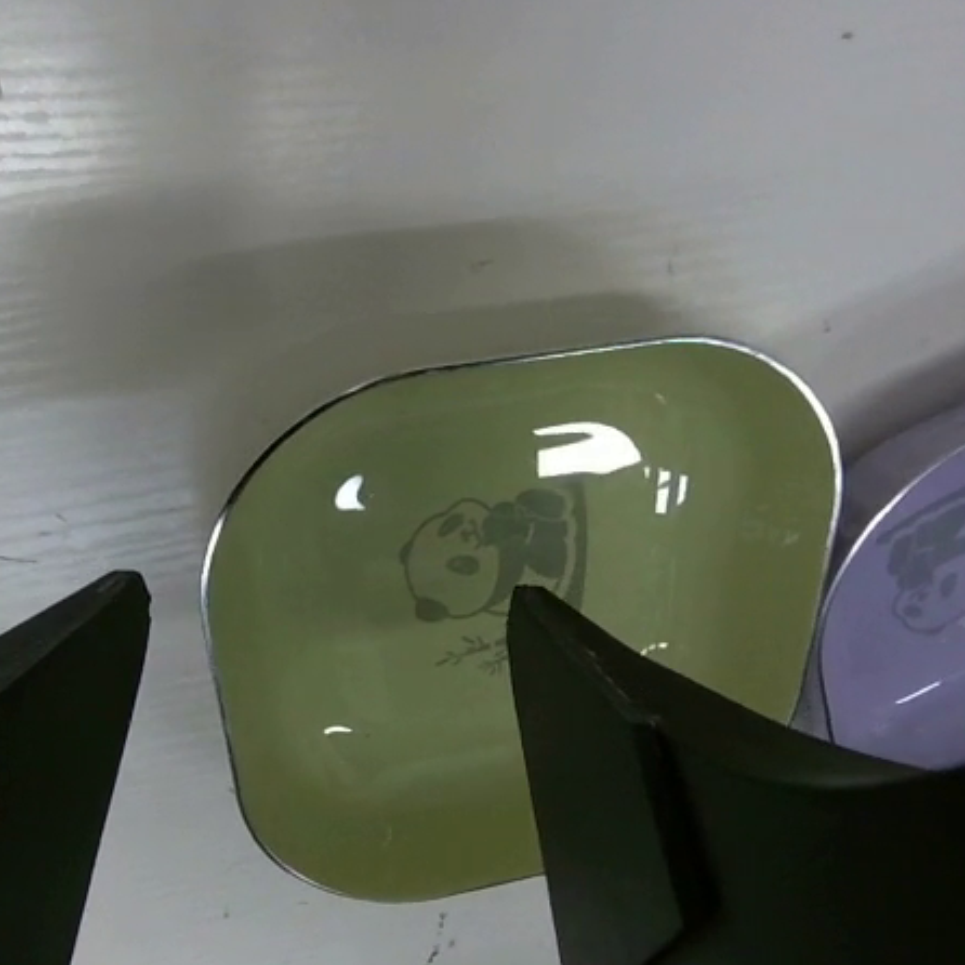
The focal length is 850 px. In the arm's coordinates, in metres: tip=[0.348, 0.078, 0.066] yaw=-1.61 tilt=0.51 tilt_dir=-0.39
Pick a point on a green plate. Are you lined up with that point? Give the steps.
Green plate: pixel (652, 483)
Going straight down, the gripper lands at: (291, 494)
Error right in the image ≈ 0.093 m
Error up in the image ≈ -0.007 m
Image right, in the arm's axes = (cos(yaw), sin(yaw)) = (cos(-1.61), sin(-1.61)) = (-0.039, -0.999)
Image up, in the arm's axes = (-sin(yaw), cos(yaw)) = (0.999, -0.039)
Move = error right × image right + error up × image up = 0.093 × (-0.039, -0.999) + (-0.007) × (0.999, -0.039) = (-0.011, -0.093) m
Goal = tip + move = (0.348, 0.078) + (-0.011, -0.093) = (0.337, -0.015) m
Distance to move = √((-0.011)² + (-0.093)²) = 0.094 m
Lined up (within 0.02 m)? 0.094 ≥ 0.02, so no
